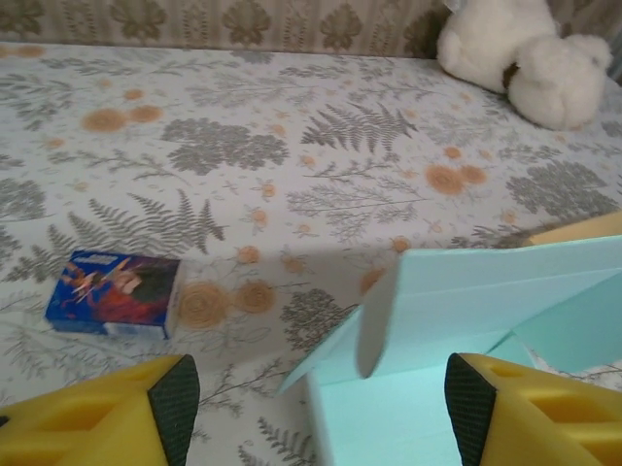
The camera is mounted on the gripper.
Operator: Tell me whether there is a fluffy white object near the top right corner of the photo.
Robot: Yes, there is a fluffy white object near the top right corner.
Operator: Say whether the paper box @ [505, 291] is located less than 29 cm from the camera that shot this. Write 1 for yes and 0 for no.
Robot: 1
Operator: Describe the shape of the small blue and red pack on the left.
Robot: It is a flat rectangular box shape.
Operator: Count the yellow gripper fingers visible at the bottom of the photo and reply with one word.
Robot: Two
Operator: Camera distance of pixel [208, 153]? I need it in cm.
Robot: 38.3
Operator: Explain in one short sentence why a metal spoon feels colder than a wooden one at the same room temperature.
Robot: Metal conducts heat away from your hand faster than wood does.
